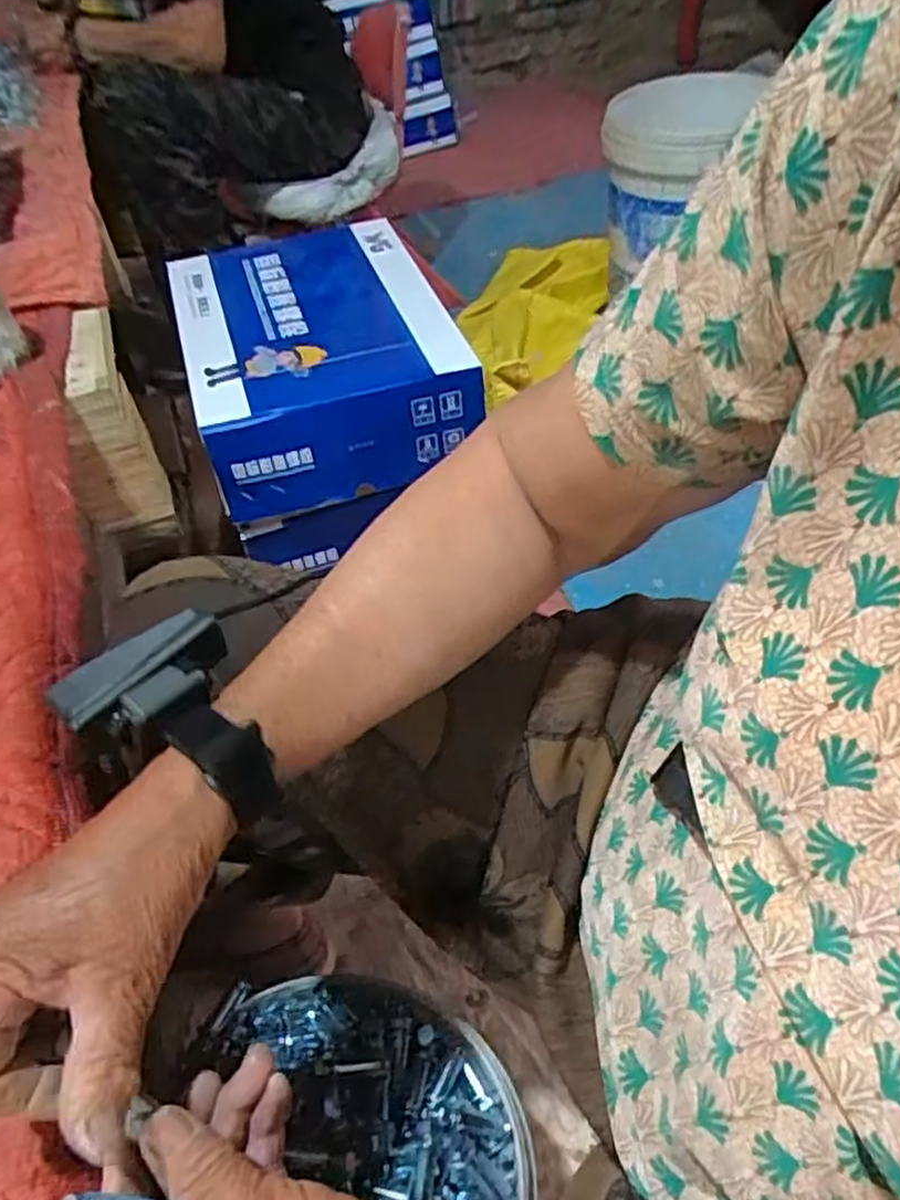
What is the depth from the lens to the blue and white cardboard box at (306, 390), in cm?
92.1
